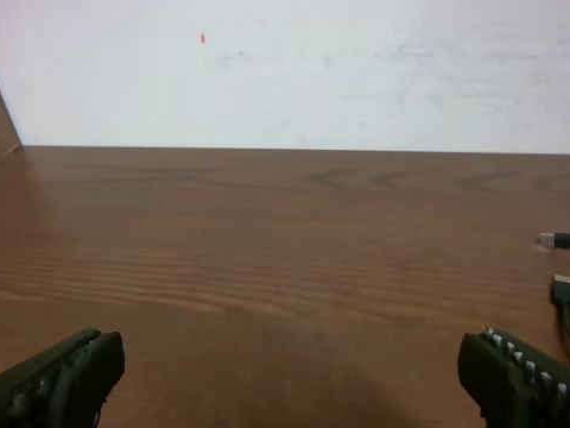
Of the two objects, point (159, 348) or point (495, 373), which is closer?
point (495, 373)

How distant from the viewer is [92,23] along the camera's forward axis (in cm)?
56.1

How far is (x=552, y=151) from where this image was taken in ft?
1.862

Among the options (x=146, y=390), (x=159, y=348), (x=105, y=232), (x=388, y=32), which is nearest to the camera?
(x=146, y=390)

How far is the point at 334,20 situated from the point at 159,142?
1.091 ft

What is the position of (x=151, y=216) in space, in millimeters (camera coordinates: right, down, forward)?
(-159, 4, 463)

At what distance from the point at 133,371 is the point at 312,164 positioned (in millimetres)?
375

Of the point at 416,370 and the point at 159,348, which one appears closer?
the point at 416,370

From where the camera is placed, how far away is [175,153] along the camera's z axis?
2.048ft

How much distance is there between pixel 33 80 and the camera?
61.6cm

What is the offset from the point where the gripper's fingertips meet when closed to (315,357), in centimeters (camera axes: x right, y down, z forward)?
(2.1, 7.2, 19.0)

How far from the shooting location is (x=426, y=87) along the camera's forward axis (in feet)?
1.791

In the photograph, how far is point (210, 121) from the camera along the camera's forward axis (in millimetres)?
613

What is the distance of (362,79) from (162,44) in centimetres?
29.5

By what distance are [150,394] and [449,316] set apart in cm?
23.5

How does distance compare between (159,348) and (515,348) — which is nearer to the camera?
(515,348)

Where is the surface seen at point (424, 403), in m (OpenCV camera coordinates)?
(0.092, 0.125, 0.250)

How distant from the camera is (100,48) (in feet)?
1.895

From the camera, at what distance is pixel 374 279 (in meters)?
0.353

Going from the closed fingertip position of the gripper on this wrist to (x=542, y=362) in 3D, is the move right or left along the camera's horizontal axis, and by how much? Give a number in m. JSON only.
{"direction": "right", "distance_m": 0.048}

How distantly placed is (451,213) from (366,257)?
0.439ft

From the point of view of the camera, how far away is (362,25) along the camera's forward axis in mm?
518

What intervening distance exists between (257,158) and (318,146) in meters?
0.100

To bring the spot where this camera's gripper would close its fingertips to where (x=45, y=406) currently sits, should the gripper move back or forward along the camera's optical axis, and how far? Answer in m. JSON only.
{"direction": "back", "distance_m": 0.023}

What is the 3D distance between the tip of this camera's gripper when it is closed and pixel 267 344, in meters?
0.213

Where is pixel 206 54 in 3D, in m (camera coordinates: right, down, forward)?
(-0.115, -0.232, 0.562)

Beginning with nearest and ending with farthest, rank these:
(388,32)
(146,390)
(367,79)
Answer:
1. (146,390)
2. (388,32)
3. (367,79)
